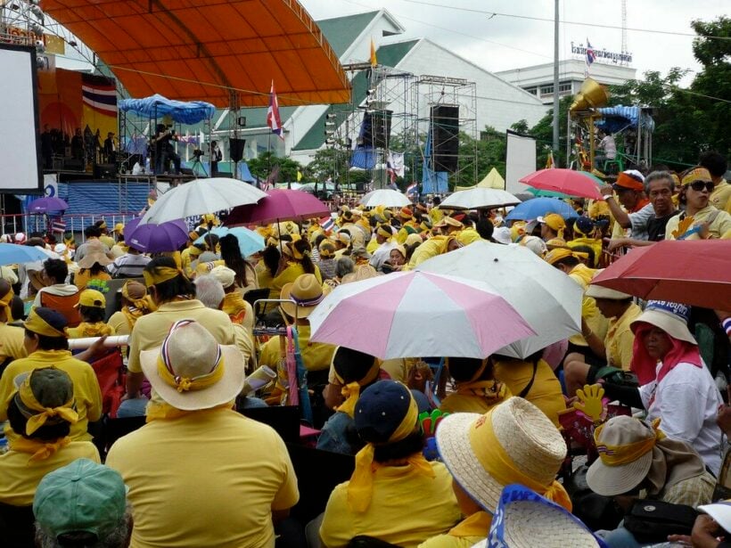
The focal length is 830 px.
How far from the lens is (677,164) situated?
85.9ft

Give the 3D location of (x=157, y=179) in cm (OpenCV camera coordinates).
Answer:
(-625, -284, 2489)

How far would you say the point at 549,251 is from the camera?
22.7ft

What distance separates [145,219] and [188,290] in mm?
2686

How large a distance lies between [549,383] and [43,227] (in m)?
20.3

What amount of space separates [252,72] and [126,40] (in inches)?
176

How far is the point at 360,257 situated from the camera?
10.2 m

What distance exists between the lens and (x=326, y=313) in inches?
166

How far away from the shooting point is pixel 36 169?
31.4 ft

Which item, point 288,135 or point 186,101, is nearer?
point 186,101

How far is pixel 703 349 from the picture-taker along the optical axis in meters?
4.31

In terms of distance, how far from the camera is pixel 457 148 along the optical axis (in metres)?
35.1

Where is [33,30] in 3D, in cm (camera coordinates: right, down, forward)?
(-944, -692, 2356)

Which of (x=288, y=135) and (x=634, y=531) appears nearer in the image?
(x=634, y=531)

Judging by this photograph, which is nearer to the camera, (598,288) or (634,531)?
(634,531)

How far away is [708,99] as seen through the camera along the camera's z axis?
21641 mm

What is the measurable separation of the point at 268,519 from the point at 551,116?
44470 mm

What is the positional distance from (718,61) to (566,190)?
1545 centimetres

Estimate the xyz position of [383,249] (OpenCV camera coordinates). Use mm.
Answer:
(225, -307, 10203)

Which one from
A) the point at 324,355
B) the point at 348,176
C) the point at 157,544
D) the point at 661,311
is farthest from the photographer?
the point at 348,176

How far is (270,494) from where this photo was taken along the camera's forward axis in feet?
9.29

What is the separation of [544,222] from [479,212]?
154 inches

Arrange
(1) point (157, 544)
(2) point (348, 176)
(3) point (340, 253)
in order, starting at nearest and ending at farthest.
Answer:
1. (1) point (157, 544)
2. (3) point (340, 253)
3. (2) point (348, 176)
